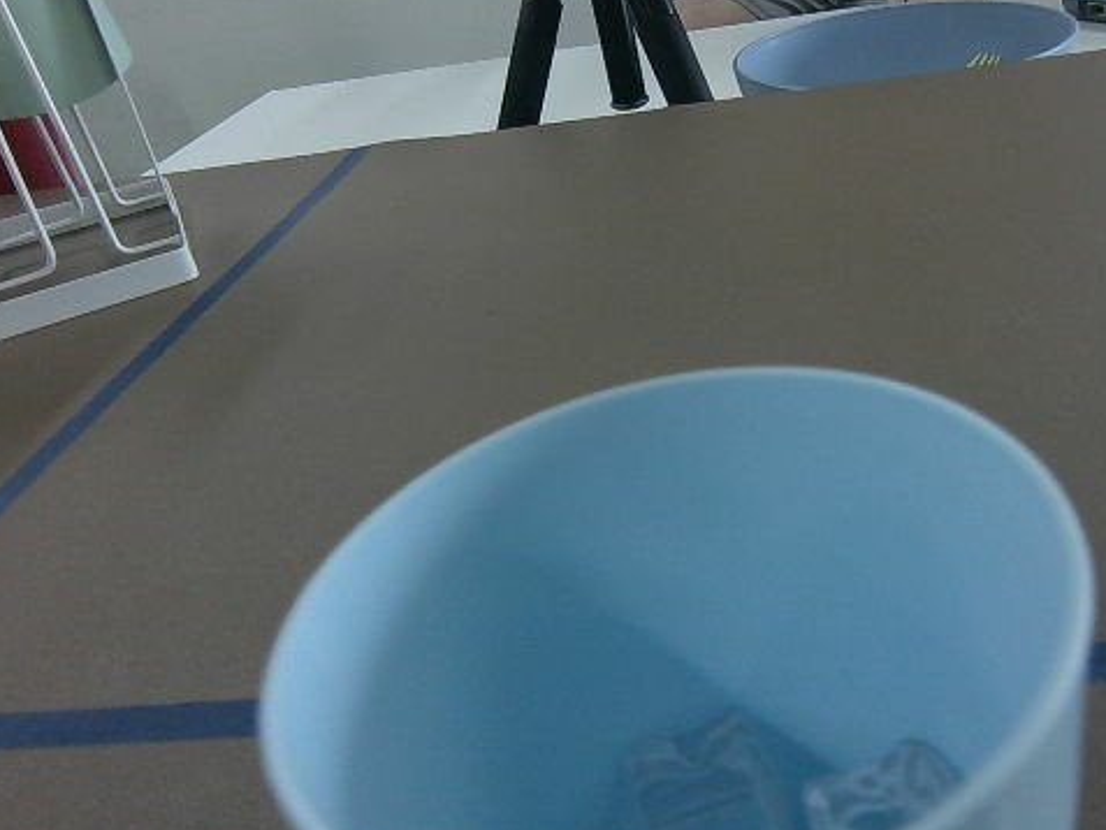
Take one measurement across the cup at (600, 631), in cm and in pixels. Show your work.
True size ≈ 8.6 cm
Opposite edges: (281, 631), (1093, 631)
Size in the image = 1093 − 281 = 812 px
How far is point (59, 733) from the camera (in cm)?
21.8
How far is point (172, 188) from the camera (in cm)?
56.3
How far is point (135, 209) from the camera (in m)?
0.52
